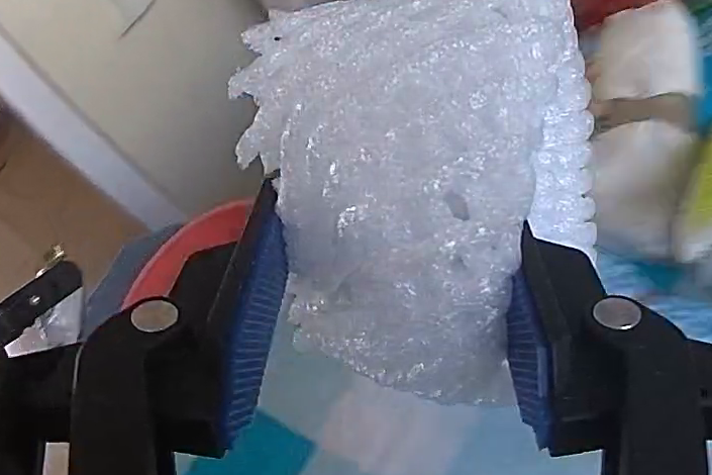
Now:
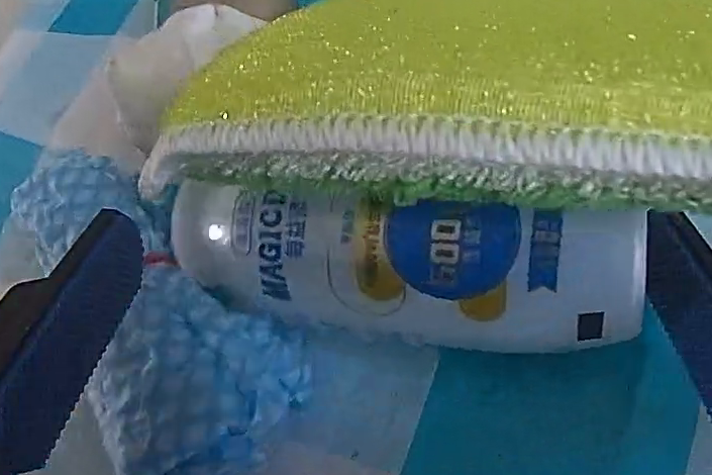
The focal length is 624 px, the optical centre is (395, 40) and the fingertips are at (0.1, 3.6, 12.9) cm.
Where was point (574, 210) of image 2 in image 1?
out of view
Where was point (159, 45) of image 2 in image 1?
[618, 152]
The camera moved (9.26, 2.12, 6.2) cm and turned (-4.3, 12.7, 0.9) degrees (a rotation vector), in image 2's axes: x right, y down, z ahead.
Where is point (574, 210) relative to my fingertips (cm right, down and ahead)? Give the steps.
Match in image 1: out of view, so can't triangulate
Depth by eye ≈ 9.4 cm
Right of the camera ≈ 2.9 cm
Down from the camera ≈ 2.7 cm
From the fingertips = (right, down, depth) − fingertips = (2.9, 2.7, 9.4) − (0.1, 3.6, 12.9) = (2.8, -0.9, -3.5) cm
Is that point where the fingertips would close? maybe
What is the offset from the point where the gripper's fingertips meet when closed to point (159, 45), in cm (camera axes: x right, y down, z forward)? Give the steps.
Match in image 1: (618, 152)
Lens distortion: too large to triangulate
Depth by eye ≈ 15.7 cm
Right of the camera ≈ -6.3 cm
Down from the camera ≈ 0.2 cm
From the fingertips = (right, down, depth) − fingertips = (-6.3, 0.2, 15.7) − (0.1, 3.6, 12.9) = (-6.4, -3.4, 2.8) cm
Is that point where the fingertips would close? no
